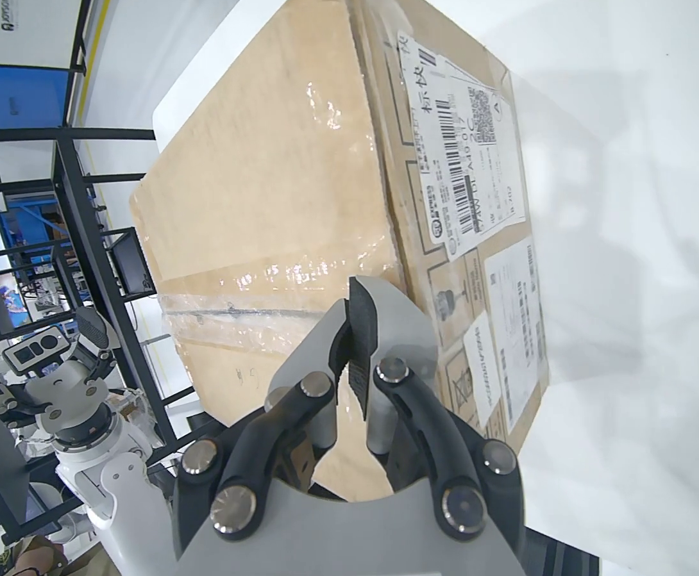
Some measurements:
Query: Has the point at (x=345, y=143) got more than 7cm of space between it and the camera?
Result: Yes.
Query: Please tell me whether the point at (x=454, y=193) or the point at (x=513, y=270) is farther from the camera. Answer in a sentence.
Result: Ranking the point at (x=454, y=193) and the point at (x=513, y=270) by depth, the farther comes out as the point at (x=513, y=270).
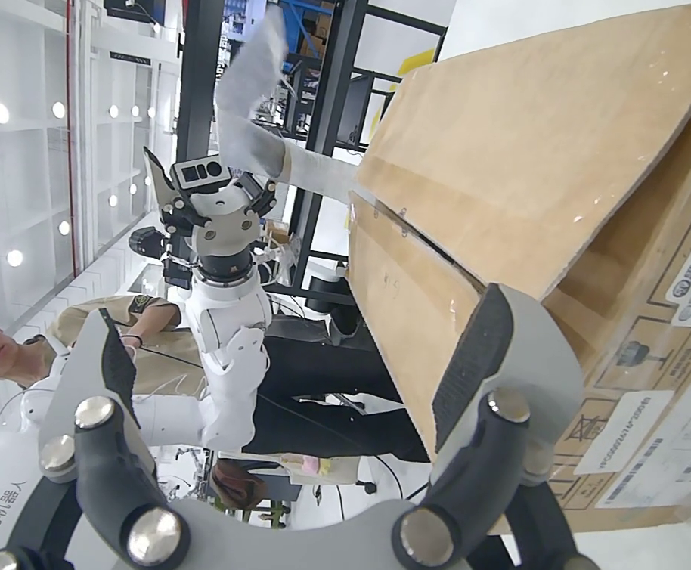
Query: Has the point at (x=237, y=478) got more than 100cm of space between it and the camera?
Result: Yes.
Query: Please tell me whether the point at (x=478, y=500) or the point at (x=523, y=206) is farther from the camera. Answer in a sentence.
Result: Ranking the point at (x=478, y=500) and the point at (x=523, y=206) by depth, the farther comes out as the point at (x=523, y=206).
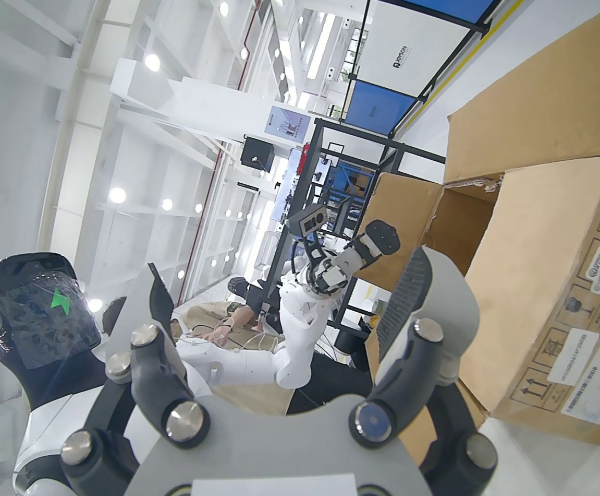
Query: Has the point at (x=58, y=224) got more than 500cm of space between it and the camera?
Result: No.
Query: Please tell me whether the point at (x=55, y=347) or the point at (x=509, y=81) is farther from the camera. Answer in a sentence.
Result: Ranking the point at (x=55, y=347) and the point at (x=509, y=81) by depth, the farther comes out as the point at (x=55, y=347).
